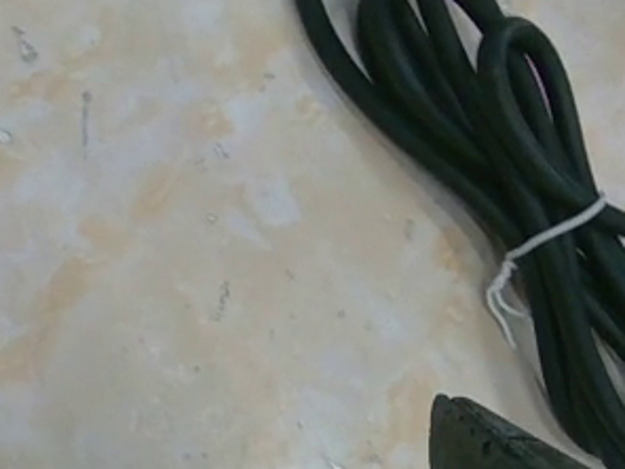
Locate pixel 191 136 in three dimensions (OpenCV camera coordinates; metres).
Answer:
(-0.033, -0.026, 0.242)

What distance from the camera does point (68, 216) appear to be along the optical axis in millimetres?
220

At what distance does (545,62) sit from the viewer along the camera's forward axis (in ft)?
0.871

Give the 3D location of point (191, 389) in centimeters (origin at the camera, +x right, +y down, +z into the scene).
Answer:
(-3.0, 3.8, 22.3)

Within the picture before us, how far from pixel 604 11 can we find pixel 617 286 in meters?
0.107

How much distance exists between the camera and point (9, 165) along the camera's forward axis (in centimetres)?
21.7

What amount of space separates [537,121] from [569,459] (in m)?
0.158

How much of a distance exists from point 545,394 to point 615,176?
78mm

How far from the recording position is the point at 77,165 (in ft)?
0.739

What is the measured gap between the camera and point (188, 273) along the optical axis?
231 millimetres

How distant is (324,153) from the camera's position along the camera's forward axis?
0.852 feet

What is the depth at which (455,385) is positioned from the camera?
258 mm

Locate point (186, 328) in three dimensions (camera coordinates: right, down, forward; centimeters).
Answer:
(-3.2, 2.4, 22.6)

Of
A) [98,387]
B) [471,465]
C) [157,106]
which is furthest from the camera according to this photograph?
[157,106]

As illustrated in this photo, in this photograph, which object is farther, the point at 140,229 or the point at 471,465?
the point at 140,229

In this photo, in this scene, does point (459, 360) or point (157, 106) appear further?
point (459, 360)

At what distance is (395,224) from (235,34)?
69mm

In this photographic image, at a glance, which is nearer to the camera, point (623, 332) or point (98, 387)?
point (98, 387)

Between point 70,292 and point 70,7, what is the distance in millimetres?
77

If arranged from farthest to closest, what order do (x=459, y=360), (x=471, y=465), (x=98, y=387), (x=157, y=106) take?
(x=459, y=360), (x=157, y=106), (x=98, y=387), (x=471, y=465)

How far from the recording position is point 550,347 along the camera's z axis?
0.852ft

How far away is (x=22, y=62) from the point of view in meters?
0.226

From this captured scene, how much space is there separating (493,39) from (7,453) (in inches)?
6.18
